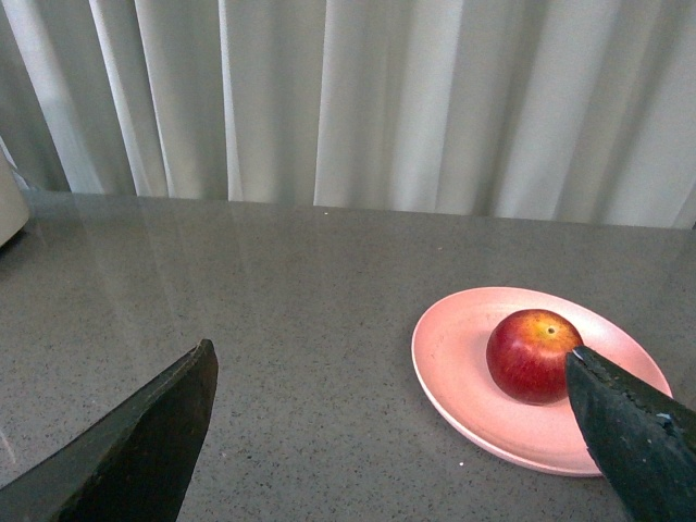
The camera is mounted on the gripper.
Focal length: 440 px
In the camera image, does the apple fail to be on the gripper's right?
Answer:
no
Sliding the apple straight sideways out of the frame, which way is the longer trip, left or right?
Answer:
left
